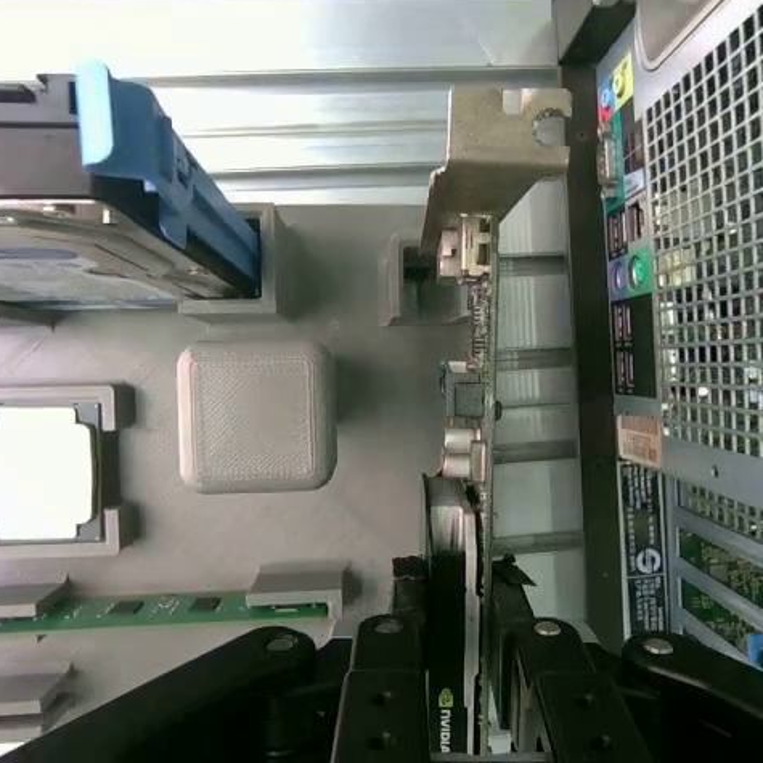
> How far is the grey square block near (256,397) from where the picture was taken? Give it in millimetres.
118 mm.
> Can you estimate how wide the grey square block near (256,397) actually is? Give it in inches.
About 1.1 in across.
